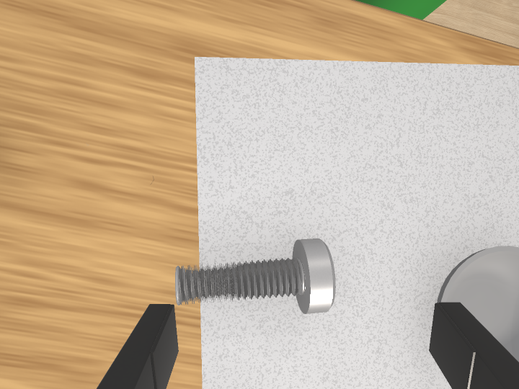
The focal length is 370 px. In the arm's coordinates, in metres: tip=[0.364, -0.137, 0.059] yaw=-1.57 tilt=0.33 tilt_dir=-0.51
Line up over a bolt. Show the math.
Bolt: at (267, 279)
Spot straight below the gripper: (266, 276)
Gap right in the picture ≈ 0.000 m
Gap up in the picture ≈ -0.001 m
Picture right, in the arm's axes = (cos(yaw), sin(yaw)) = (cos(-1.57), sin(-1.57)) = (0.001, -1.000)
Picture up, in the arm's axes = (-sin(yaw), cos(yaw)) = (1.000, 0.001)
Move = gap right * picture right + gap up * picture up = 0.000 * (0.001, -1.000) + (-0.001) * (1.000, 0.001) = (-0.001, 0.000) m
Target = tip + move = (0.364, -0.137) + (-0.001, 0.000) = (0.363, -0.137) m
Distance to move = sqrt((-0.001)^2 + 0.000^2) = 0.001 m
Already lined up (within 0.02 m)? 0.001 < 0.02, so yes
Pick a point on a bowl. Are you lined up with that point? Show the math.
Bowl: at (489, 292)
Spot straight below the gripper: (266, 276)
Gap right in the picture ≈ 0.140 m
Gap up in the picture ≈ -0.020 m
Picture right, in the arm's axes = (cos(yaw), sin(yaw)) = (cos(-1.57), sin(-1.57)) = (0.001, -1.000)
Picture up, in the arm's axes = (-sin(yaw), cos(yaw)) = (1.000, 0.001)
Move = gap right * picture right + gap up * picture up = 0.140 * (0.001, -1.000) + (-0.020) * (1.000, 0.001) = (-0.020, -0.140) m
Target = tip + move = (0.364, -0.137) + (-0.020, -0.140) = (0.344, -0.277) m
Distance to move = sqrt((-0.020)^2 + (-0.140)^2) = 0.141 m
Lined up (within 0.02 m)? 0.141 >= 0.02, so no
